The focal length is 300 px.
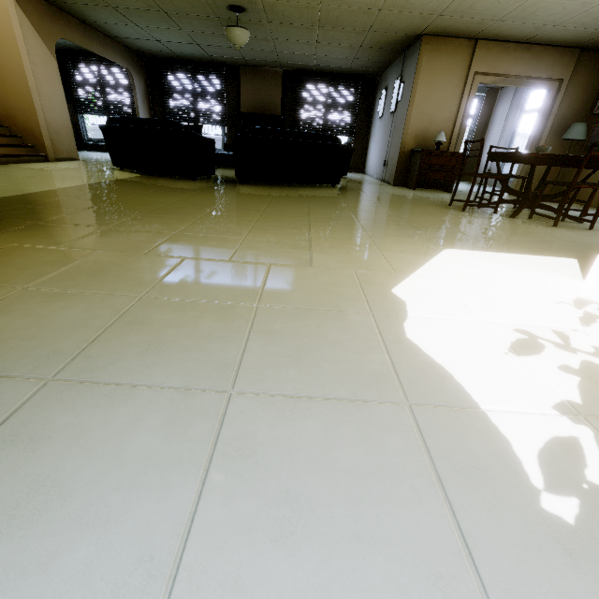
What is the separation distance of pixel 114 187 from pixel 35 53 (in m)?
4.49

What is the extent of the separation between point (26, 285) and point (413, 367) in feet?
5.32

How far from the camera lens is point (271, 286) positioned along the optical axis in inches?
58.5

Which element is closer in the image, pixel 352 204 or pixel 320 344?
pixel 320 344

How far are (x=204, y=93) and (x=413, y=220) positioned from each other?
958 centimetres

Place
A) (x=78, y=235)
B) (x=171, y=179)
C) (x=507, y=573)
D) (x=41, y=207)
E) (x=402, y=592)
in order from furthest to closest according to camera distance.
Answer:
1. (x=171, y=179)
2. (x=41, y=207)
3. (x=78, y=235)
4. (x=507, y=573)
5. (x=402, y=592)

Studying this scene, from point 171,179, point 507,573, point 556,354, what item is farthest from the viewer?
point 171,179

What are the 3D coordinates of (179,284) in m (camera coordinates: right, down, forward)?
(-0.58, -0.07, 1.44)

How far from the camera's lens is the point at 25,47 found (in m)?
5.45

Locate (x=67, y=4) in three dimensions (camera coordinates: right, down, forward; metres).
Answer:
(-4.52, -5.77, 5.85)

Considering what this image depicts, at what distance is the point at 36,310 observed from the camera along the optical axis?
3.73ft

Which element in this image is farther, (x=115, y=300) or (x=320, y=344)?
(x=115, y=300)

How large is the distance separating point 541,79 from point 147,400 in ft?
29.4

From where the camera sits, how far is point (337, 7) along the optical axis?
5062 mm

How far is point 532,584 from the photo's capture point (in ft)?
1.64

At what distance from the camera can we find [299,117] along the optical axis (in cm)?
988

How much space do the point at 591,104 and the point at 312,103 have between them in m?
7.02

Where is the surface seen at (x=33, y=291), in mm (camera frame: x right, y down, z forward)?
(-1124, -34, 1265)

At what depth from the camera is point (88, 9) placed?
6.04 meters

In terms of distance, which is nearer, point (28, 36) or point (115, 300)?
point (115, 300)

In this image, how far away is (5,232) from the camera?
1.93 m

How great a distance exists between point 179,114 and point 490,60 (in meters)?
8.83

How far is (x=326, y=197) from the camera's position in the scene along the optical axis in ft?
14.9
